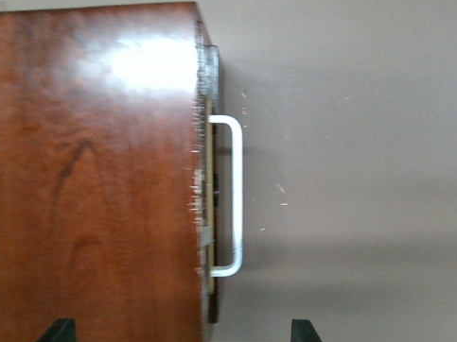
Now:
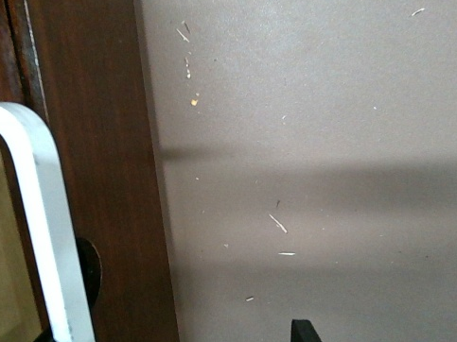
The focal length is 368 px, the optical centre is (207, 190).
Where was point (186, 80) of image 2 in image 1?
[242, 115]
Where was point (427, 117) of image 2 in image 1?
[349, 141]
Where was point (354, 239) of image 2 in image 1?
[317, 196]
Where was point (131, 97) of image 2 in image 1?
hidden
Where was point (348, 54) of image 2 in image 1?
[318, 112]
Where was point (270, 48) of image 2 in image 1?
[284, 105]
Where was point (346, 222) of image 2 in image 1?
[313, 188]
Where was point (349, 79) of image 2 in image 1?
[317, 122]
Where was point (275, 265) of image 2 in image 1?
[278, 210]
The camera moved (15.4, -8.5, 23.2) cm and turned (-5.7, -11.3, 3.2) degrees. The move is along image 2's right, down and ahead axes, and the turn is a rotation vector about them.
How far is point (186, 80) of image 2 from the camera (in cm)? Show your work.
Match in image 1: (242, 115)
Lens distortion: small
Corrected for the turn = (242, 115) rotated by (5.7, 11.3, -3.2) degrees = (314, 68)
Shift in x = 314 - 186 = 128 px
Pixels from centre = 314 - 207 = 107 px
Depth = (focal length * move right - pixels from centre * move ahead) / shift = (368 * 15.4 - 107 * 23.2) / 128 = (5667.2 - 2482.4) / 128 = 3184.8 / 128 = 24.9 cm
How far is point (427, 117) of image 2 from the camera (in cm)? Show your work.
Match in image 1: (349, 141)
Lens distortion: small
Corrected for the turn = (349, 141) rotated by (5.7, 11.3, -3.2) degrees = (440, 85)
Shift in y = 85 - 117 = -32 px
Pixels from centre = 85 - 190 = -105 px
Depth = (focal length * move down - pixels from centre * move ahead) / shift = (368 * (-8.5) - (-105) * 23.2) / (-32) = (-3128 - (-2436)) / (-32) = -692 / (-32) = 21.6 cm
